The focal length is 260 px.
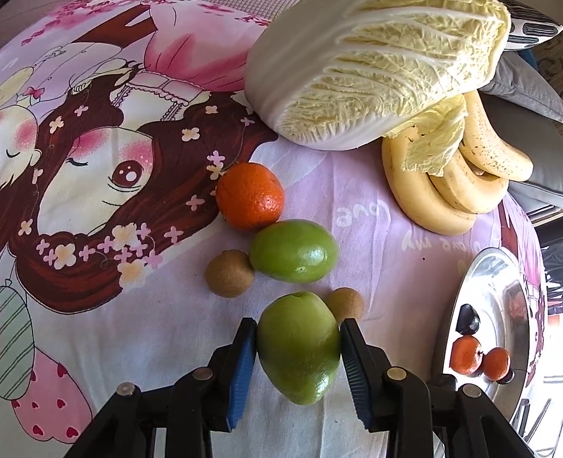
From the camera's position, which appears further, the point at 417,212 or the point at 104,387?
the point at 417,212

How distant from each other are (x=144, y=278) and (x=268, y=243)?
72 mm

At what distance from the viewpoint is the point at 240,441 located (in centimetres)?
11.0

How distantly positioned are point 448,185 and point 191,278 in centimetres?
19.8

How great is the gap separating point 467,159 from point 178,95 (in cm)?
24.3

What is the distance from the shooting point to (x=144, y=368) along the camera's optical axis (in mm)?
110

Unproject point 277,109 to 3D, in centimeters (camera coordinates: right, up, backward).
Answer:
(-0.3, 7.5, -15.1)

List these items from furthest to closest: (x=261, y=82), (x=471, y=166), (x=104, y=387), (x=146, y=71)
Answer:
(x=471, y=166)
(x=146, y=71)
(x=261, y=82)
(x=104, y=387)

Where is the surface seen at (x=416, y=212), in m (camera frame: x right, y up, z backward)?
(0.114, 0.016, -0.200)

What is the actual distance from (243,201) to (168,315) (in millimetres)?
73

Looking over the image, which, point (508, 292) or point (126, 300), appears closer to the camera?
point (126, 300)

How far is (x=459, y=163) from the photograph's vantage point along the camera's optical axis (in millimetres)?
167

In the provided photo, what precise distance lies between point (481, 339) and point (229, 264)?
0.279 metres

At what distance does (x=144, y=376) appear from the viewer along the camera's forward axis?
10.9 cm

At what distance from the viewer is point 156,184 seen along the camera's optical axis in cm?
14.6

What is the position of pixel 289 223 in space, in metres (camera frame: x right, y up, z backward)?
(0.004, 0.003, -0.136)

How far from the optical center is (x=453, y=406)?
0.177ft

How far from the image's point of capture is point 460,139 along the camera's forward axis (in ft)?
0.387

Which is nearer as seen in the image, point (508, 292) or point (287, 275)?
point (287, 275)

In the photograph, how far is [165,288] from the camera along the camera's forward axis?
0.129 metres

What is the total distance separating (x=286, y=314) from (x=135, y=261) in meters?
0.089

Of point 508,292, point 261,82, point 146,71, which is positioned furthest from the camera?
point 508,292

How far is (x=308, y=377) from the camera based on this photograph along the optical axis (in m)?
0.096
